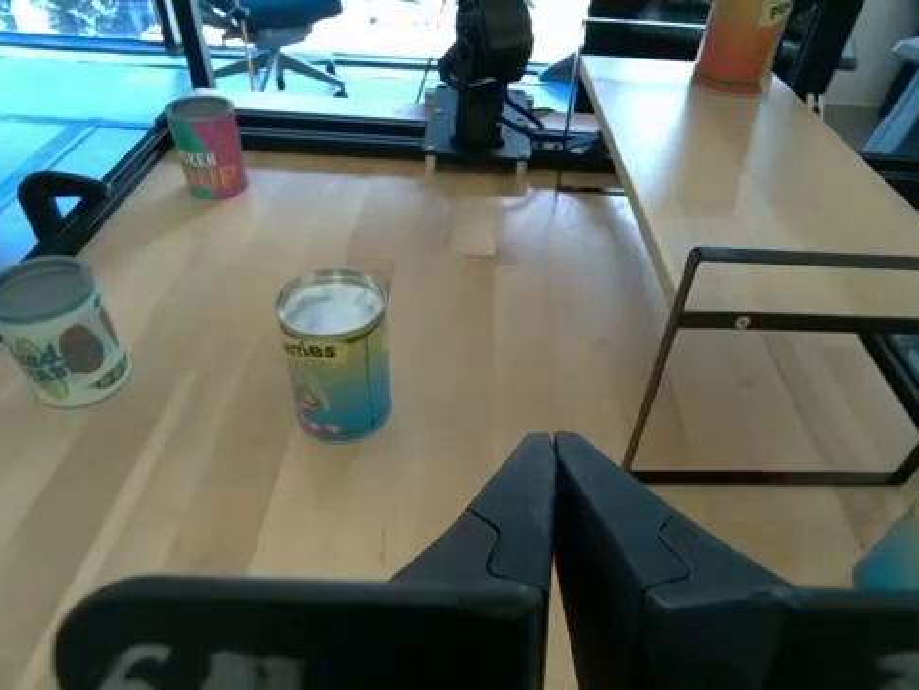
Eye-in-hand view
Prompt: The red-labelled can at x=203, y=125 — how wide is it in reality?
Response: about 60 mm

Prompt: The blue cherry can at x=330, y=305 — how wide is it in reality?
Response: about 61 mm

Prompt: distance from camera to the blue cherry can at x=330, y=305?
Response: about 385 mm

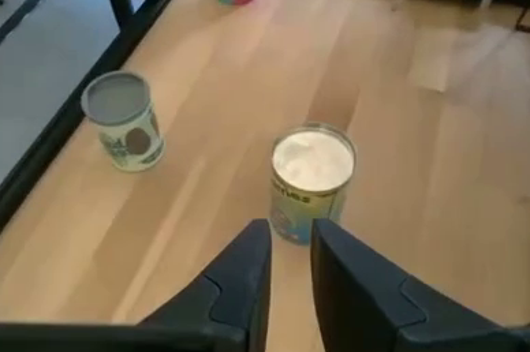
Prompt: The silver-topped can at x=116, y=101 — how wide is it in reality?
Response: about 51 mm

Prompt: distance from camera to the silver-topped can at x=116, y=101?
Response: about 421 mm

